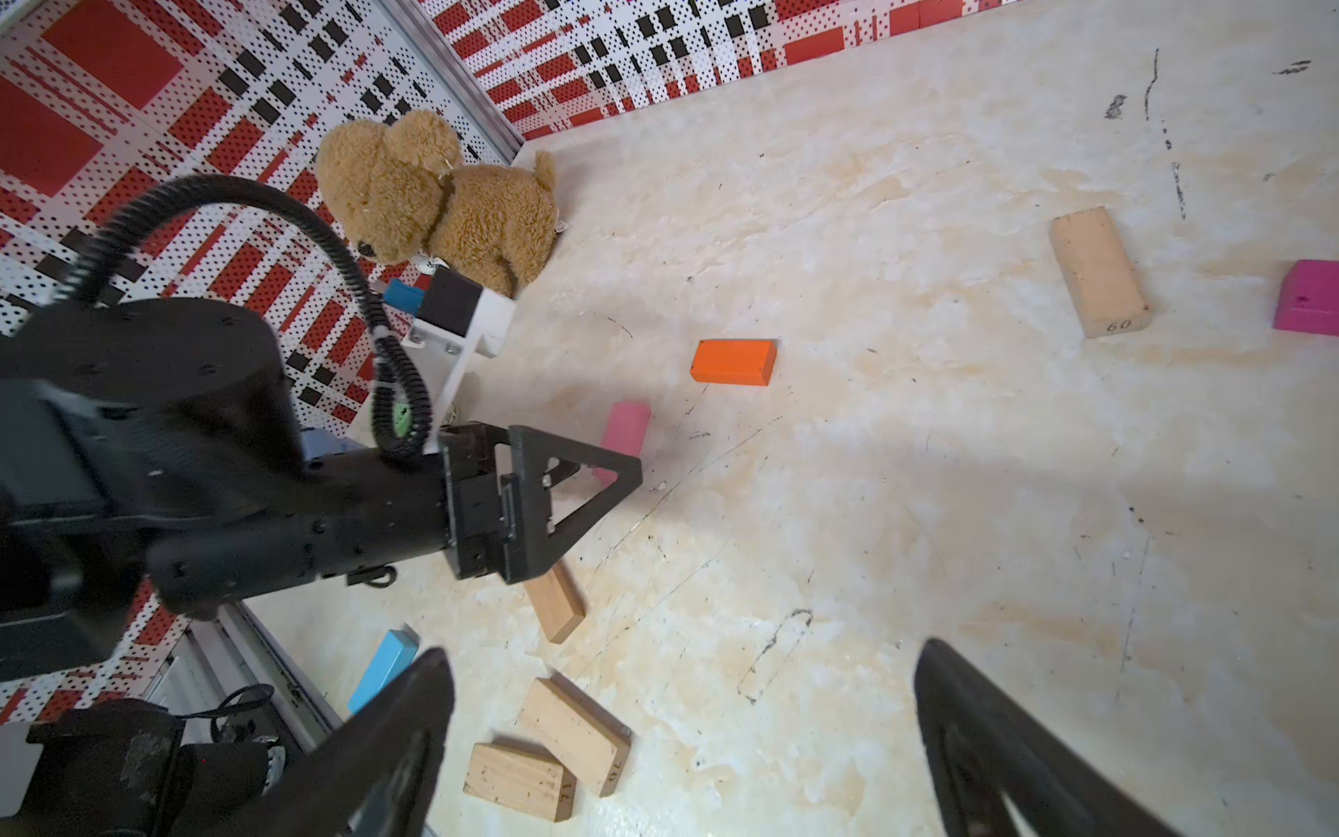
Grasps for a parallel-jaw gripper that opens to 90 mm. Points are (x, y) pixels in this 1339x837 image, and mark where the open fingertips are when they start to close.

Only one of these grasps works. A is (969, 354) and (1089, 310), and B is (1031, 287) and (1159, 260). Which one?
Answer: B

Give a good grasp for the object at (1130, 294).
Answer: [[1043, 287], [1148, 265]]

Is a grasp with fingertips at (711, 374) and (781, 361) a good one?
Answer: No

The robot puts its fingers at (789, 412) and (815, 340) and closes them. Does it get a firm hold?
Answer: No

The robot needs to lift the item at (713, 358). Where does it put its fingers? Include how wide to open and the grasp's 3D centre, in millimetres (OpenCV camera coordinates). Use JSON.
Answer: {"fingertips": [[725, 400], [743, 336]], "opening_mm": 54, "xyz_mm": [47, -31, 359]}

